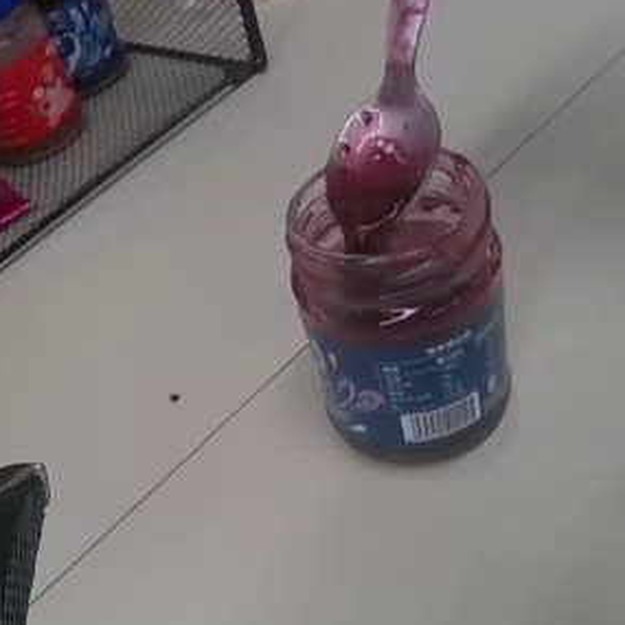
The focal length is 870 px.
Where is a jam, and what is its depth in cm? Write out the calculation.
Pixel: (402, 316)
Endpoints: (306, 329), (503, 293)
Span in the image = √((503 - 306)² + (329 - 293)²) = 200 px
Real span ≈ 5.3 cm
Distance = focal length × real span / span in the image = 870 × 5.3 / 200 = 23.1 cm
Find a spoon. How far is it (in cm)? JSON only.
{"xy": [384, 156], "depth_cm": 20.9}
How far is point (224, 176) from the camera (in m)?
0.406
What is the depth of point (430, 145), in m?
0.212
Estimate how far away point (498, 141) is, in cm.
37.1
